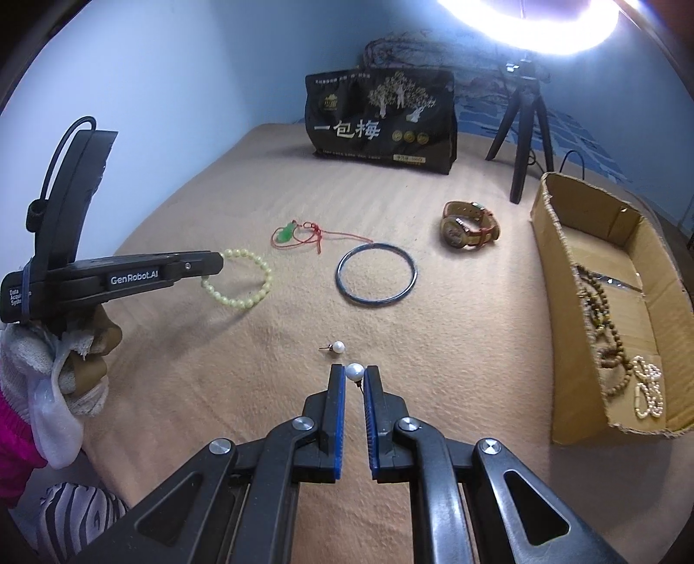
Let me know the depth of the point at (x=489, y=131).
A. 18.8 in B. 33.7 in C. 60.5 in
A
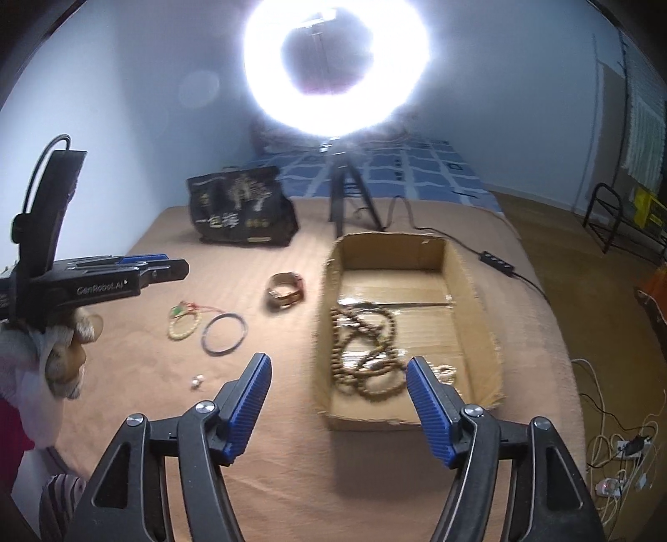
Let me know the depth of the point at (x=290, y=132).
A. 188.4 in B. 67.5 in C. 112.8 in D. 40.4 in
D
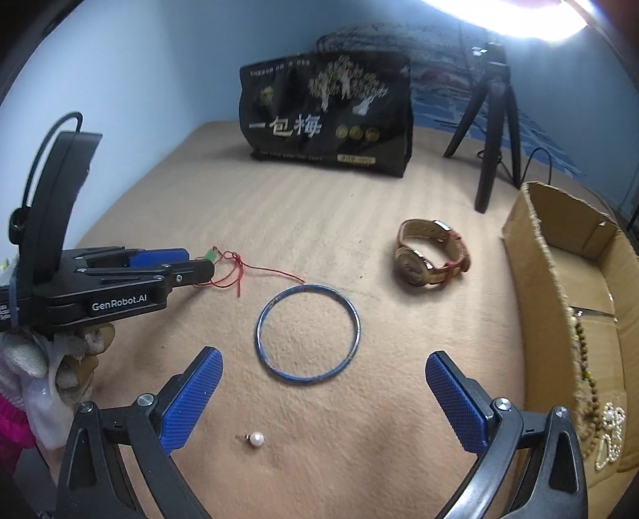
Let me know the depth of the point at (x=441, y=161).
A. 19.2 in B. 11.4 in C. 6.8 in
B
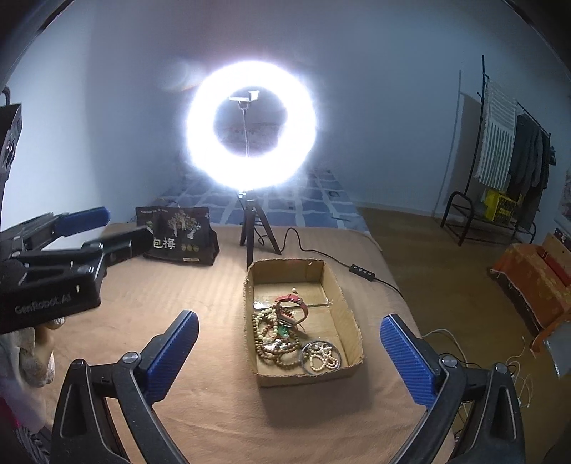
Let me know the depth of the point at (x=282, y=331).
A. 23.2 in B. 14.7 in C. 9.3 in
B
